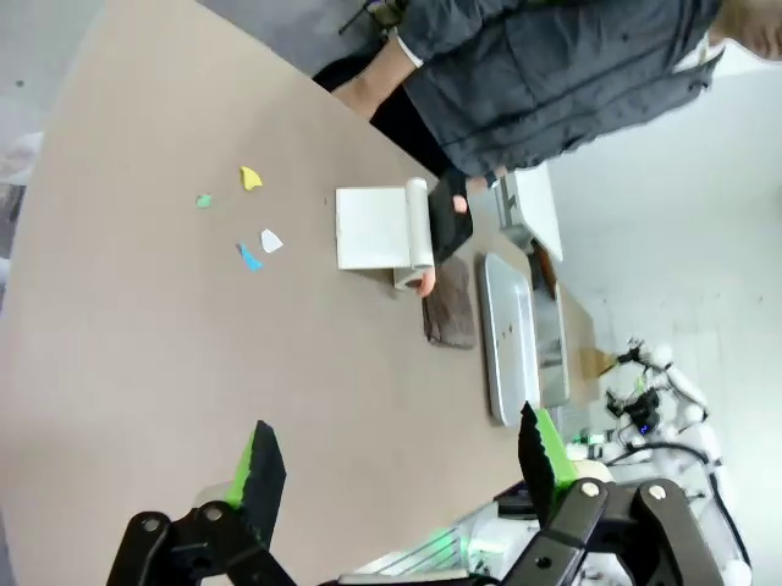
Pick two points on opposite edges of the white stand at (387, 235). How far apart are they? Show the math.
Physical size ≈ 10.8 cm
Edge pixels: (338, 240), (429, 231)
Size in the image = sqrt((429 - 338)^2 + (240 - 231)^2) = 91 px
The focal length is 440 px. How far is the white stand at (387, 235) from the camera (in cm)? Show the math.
Distance from the camera = focal length * physical size / size in the image = 440 * 10.8 / 91 = 52.2 cm
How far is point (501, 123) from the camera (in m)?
0.73
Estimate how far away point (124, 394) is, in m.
0.27
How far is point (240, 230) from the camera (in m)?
0.39
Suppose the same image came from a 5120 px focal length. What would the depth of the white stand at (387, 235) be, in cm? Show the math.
Distance from the camera = focal length * physical size / size in the image = 5120 * 10.8 / 91 = 607.6 cm
